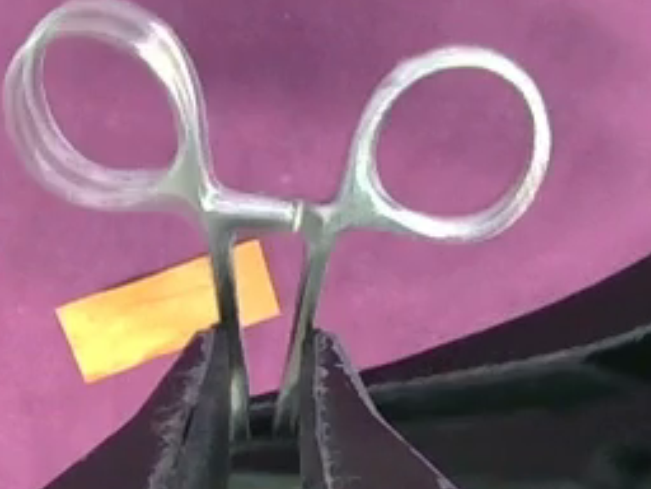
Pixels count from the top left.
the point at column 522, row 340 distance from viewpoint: 0.153 metres.
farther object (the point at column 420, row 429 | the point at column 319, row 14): The point at column 319, row 14.
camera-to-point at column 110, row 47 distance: 0.227 metres.
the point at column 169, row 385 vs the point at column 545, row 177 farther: The point at column 545, row 177.
